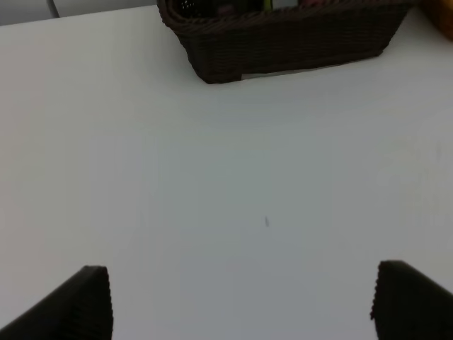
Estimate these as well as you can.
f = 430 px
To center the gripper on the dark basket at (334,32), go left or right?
The answer is right.
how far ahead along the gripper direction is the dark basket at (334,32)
That'd be 393 millimetres.
